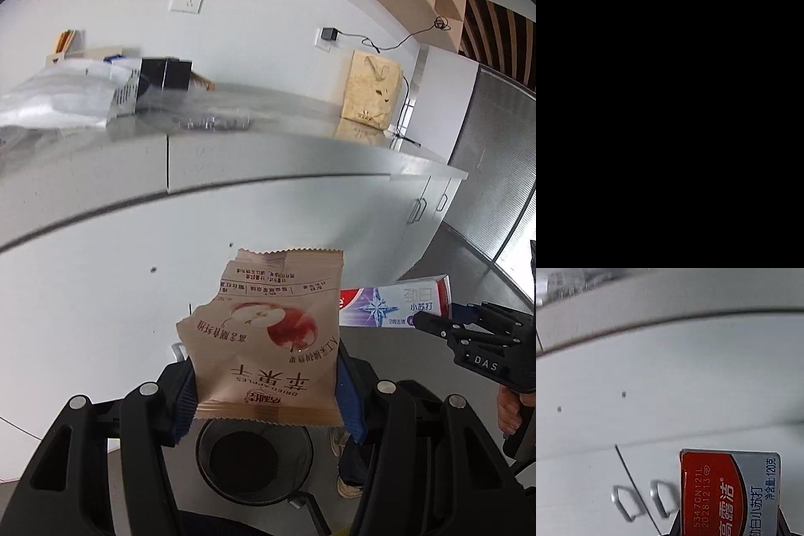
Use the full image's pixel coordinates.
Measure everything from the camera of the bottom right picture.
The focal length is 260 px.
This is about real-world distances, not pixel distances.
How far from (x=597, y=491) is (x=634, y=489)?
0.236ft

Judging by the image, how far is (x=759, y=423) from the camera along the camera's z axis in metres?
0.344

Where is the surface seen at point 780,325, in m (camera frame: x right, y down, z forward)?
(0.113, -0.087, 0.256)

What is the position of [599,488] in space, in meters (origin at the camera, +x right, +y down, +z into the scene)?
(-0.132, 0.150, 0.446)

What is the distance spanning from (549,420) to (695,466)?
0.304 meters

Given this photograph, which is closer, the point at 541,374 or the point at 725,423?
the point at 541,374

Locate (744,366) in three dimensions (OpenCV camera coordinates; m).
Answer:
(0.084, -0.042, 0.290)

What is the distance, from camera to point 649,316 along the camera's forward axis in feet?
0.848

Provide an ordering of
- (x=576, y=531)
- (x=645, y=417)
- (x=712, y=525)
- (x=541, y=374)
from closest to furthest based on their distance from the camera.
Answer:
1. (x=712, y=525)
2. (x=541, y=374)
3. (x=645, y=417)
4. (x=576, y=531)

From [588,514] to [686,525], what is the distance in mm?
475

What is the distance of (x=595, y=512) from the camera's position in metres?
0.497

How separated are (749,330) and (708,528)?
0.723 ft

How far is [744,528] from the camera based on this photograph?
0.309ft

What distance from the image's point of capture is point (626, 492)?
445 millimetres

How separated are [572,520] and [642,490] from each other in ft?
0.715

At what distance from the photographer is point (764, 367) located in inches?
11.42

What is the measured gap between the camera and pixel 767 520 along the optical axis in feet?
0.304

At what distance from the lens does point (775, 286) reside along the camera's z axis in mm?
230

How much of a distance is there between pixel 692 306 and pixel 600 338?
0.102 m

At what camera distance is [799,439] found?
0.362 meters

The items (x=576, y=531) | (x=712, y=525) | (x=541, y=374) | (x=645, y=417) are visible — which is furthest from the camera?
(x=576, y=531)

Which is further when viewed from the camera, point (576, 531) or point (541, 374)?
point (576, 531)

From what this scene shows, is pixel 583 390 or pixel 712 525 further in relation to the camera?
pixel 583 390
